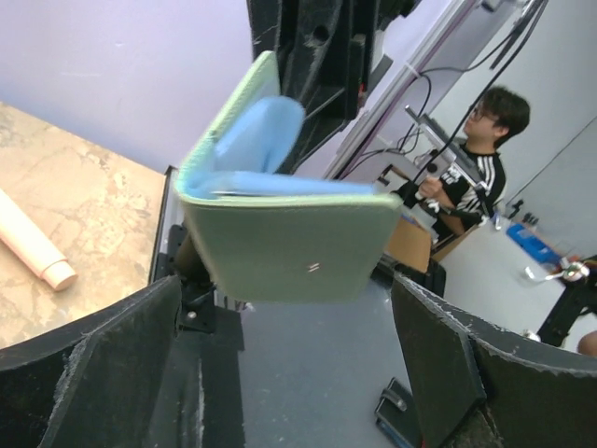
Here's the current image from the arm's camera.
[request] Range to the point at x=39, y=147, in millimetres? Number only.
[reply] 545
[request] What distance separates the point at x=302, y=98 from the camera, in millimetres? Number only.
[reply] 184
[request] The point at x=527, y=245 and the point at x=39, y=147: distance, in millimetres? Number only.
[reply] 2854
